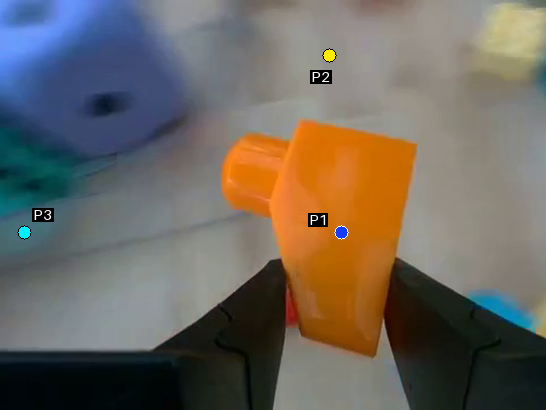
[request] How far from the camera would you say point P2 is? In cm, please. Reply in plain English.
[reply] Measured from the camera, point P2 is 23.1 centimeters away.
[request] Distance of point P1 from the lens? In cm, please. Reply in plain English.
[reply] Point P1 appears at a camera distance of 9.4 centimeters.
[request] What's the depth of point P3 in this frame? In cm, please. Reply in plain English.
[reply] The estimated depth of point P3 from the camera is 24.1 centimeters.
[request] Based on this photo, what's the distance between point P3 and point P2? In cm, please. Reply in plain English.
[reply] The distance of point P3 from point P2 is about 22.2 centimeters.
